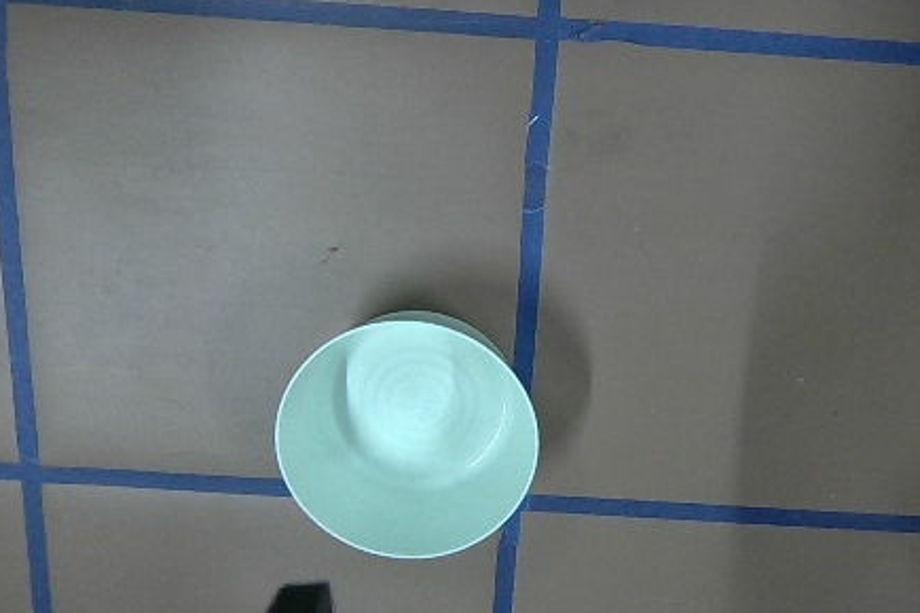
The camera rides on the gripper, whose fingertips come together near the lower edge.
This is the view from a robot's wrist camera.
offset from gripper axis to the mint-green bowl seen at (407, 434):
Left: 3.4 inches / down: 2.7 inches.
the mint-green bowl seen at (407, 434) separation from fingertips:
13.3 inches.
